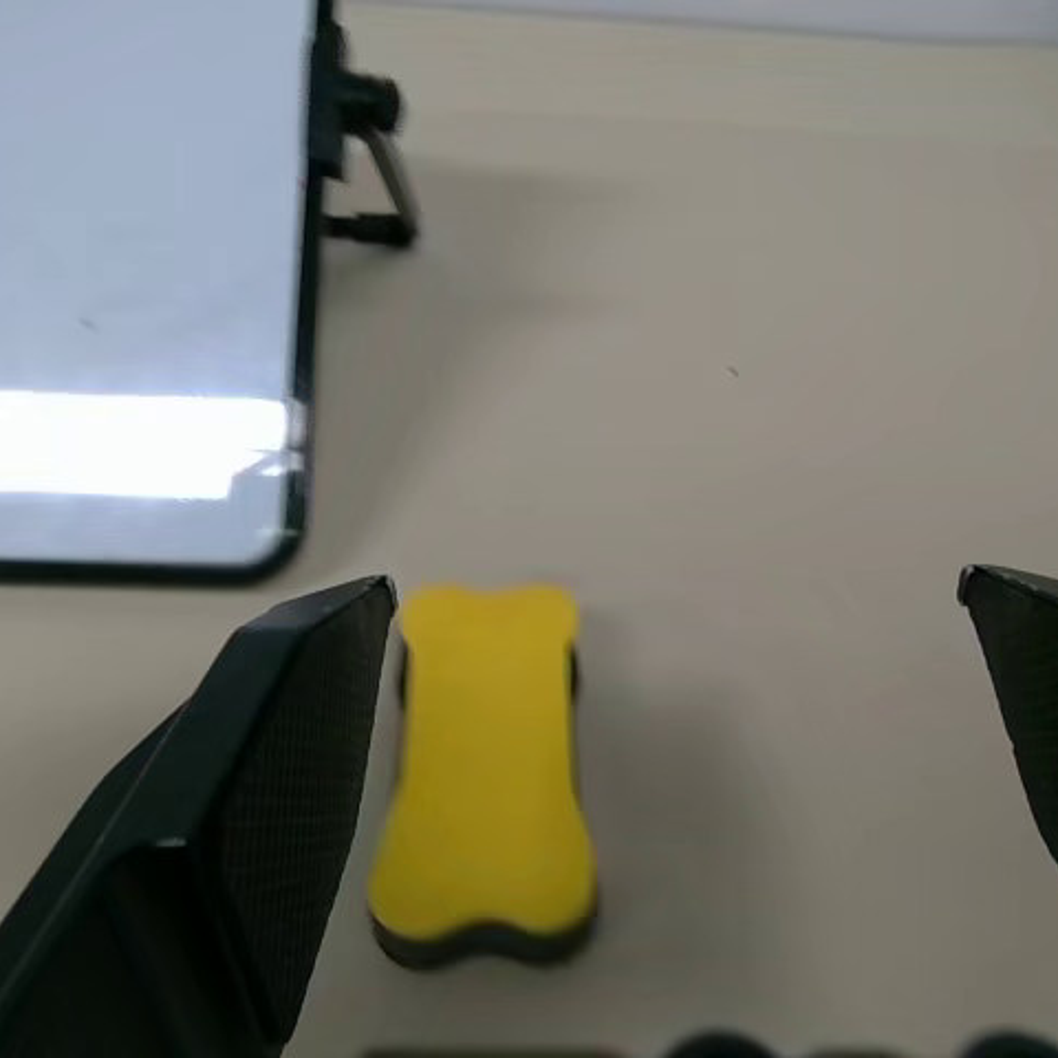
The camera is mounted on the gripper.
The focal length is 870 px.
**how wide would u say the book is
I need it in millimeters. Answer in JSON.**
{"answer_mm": null}

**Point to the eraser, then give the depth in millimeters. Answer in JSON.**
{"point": [481, 761], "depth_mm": 163}

